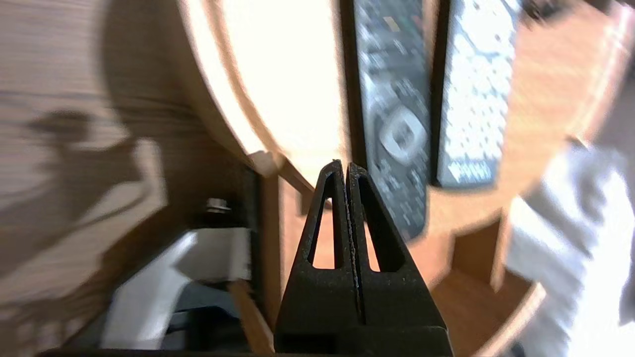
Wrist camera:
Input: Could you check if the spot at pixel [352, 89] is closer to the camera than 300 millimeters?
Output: Yes
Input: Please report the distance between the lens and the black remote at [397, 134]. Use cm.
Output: Approximately 20 centimeters
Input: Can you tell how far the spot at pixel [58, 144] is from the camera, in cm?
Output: Approximately 62 centimeters
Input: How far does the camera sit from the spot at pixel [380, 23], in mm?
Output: Approximately 180 millimeters
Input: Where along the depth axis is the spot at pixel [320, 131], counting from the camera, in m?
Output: Approximately 0.19 meters
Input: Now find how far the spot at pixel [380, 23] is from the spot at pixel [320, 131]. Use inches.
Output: Approximately 3 inches
